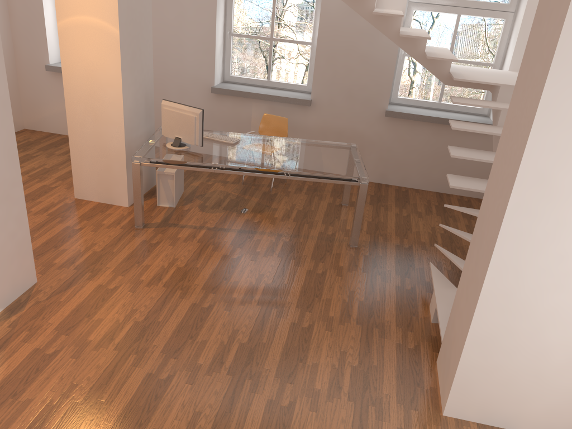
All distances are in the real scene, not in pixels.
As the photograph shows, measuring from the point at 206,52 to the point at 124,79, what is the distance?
1870 millimetres

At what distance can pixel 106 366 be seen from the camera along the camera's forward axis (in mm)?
3216

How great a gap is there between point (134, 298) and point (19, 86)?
490cm

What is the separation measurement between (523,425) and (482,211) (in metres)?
1.33

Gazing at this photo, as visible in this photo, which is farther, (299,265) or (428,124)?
(428,124)

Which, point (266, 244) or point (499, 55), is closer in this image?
point (266, 244)

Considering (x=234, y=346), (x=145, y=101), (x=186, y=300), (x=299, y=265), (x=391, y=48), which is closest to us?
(x=234, y=346)

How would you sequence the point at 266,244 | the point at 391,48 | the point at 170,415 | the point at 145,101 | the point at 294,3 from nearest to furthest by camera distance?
the point at 170,415
the point at 266,244
the point at 145,101
the point at 391,48
the point at 294,3

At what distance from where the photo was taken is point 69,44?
4.73 meters

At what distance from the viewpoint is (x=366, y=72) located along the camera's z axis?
6149 millimetres

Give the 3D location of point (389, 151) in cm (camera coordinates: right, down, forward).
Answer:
(135, -82, 650)

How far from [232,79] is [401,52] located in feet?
7.51

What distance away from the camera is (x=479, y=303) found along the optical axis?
2733 mm

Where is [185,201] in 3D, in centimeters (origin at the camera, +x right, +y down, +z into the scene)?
(-114, -14, 560)

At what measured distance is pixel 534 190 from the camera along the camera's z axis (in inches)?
95.5

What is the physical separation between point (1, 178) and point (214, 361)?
192 cm

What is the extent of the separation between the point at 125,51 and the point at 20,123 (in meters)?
3.51

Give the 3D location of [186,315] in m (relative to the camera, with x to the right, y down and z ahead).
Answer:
(-0.75, 0.77, 3.76)

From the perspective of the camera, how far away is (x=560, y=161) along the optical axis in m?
2.35

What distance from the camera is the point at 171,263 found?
174 inches

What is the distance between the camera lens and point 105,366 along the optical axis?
322 cm

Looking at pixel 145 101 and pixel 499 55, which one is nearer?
pixel 145 101

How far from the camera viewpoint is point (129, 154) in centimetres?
517
